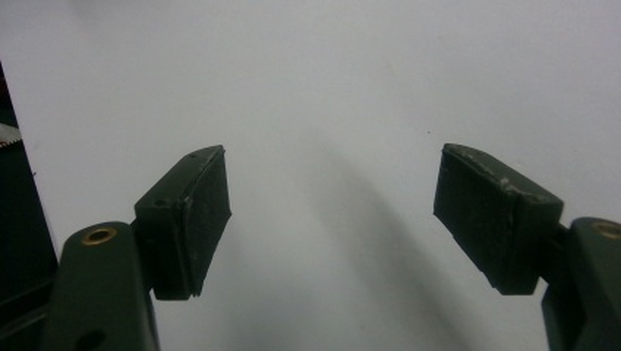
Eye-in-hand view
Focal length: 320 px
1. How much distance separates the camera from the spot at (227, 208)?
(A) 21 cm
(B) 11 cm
B
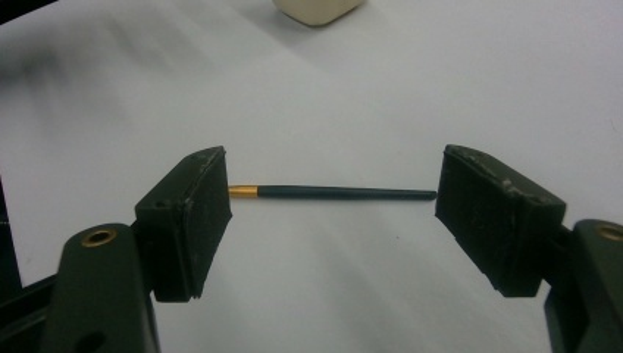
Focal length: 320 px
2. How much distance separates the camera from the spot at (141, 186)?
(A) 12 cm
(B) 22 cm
B
